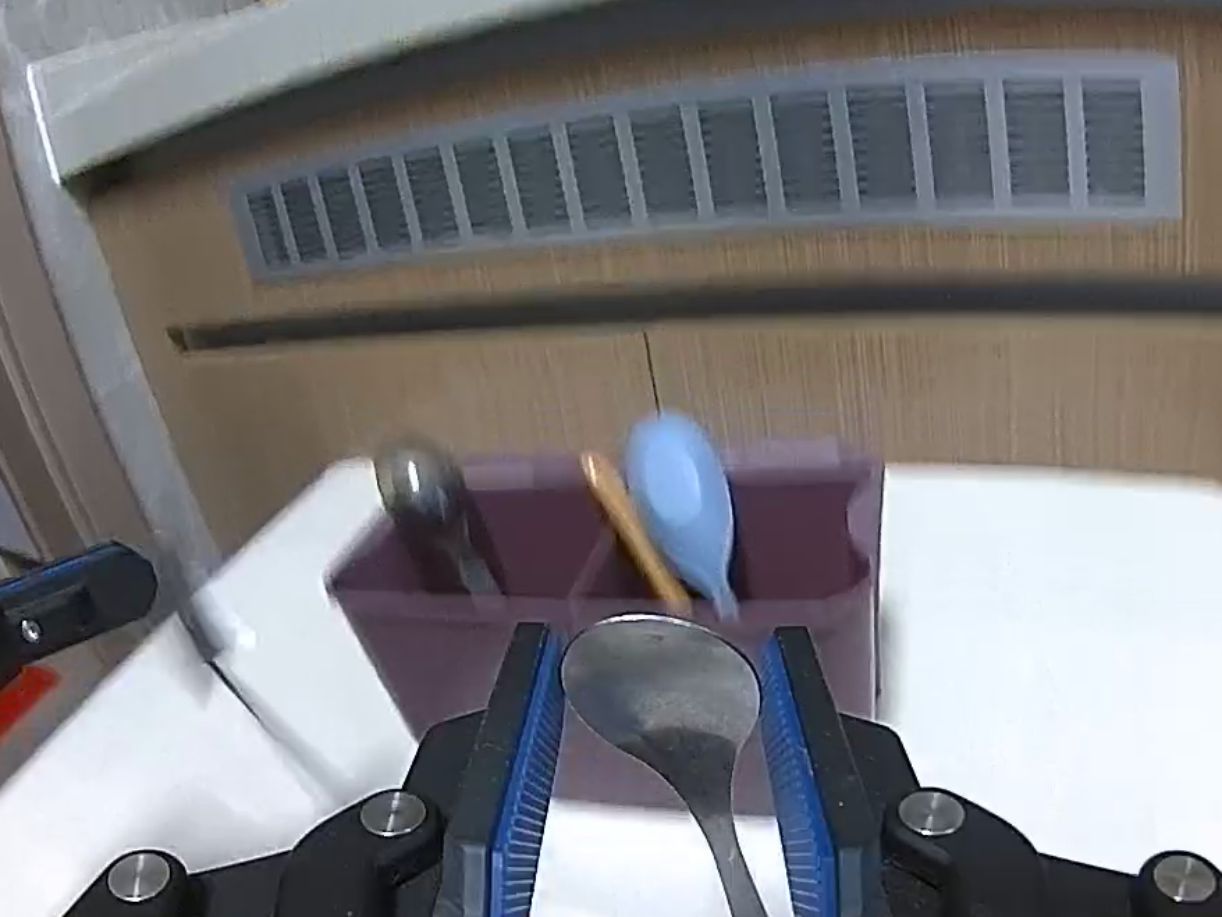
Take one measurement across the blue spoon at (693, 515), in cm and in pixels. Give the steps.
True size ~ 3.0 cm
Opposite edges: (650, 534), (731, 500)
Size in pixels = sqrt((731 - 650)**2 + (534 - 500)**2) = 88 px
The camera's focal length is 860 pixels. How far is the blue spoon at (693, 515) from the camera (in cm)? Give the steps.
Depth = focal length * true size / size in pixels = 860 * 3.0 / 88 = 29.3 cm
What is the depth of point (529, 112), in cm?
43.8
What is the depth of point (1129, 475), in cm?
41.0
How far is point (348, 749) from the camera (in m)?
0.350
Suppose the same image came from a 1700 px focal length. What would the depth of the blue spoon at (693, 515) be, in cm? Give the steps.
Depth = focal length * true size / size in pixels = 1700 * 3.0 / 88 = 58.0 cm
